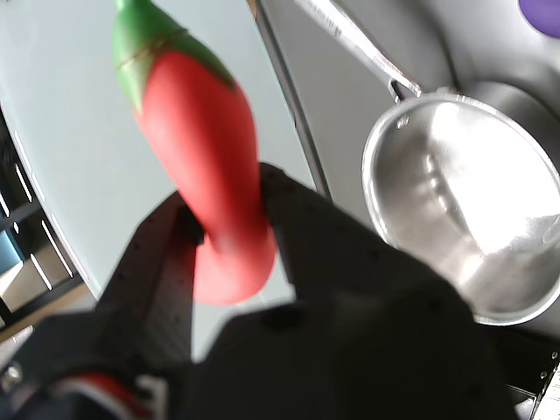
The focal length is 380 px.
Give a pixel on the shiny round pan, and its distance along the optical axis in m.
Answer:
(437,175), 0.380 m

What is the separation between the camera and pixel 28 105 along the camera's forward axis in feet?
1.370

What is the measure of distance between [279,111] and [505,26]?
390 millimetres

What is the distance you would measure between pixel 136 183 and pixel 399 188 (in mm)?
369

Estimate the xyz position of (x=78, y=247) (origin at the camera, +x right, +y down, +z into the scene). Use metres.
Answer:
(-0.300, 0.054, 0.525)

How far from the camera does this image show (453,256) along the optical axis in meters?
0.367

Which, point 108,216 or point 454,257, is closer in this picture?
point 454,257

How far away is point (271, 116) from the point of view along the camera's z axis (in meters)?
0.576

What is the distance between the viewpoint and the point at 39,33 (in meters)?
0.387

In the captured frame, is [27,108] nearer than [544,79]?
No

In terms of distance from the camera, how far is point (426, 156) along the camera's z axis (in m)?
0.378

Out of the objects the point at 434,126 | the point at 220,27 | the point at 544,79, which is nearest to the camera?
the point at 544,79

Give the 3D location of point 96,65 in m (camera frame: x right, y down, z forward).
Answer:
(-0.243, -0.206, 0.446)

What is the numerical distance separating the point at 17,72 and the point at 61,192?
198 millimetres

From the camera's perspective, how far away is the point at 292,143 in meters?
0.600

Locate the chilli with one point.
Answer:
[197, 132]

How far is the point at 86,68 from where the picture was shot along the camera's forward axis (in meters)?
0.441

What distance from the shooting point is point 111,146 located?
0.499 meters

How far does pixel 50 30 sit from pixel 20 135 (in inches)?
6.19
